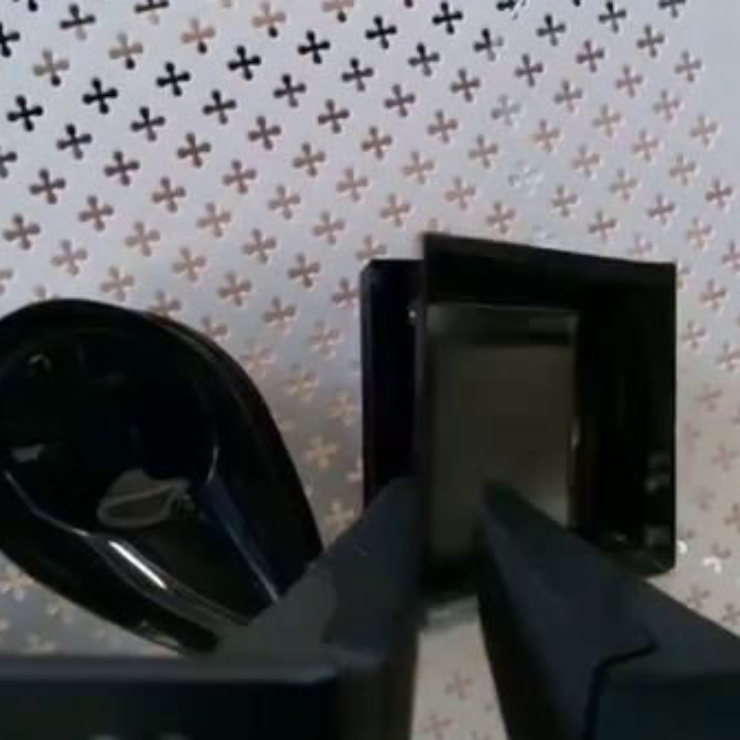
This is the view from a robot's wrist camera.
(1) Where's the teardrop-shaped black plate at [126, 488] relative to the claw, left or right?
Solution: left
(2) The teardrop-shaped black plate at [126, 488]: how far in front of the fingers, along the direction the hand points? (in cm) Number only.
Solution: 2.1
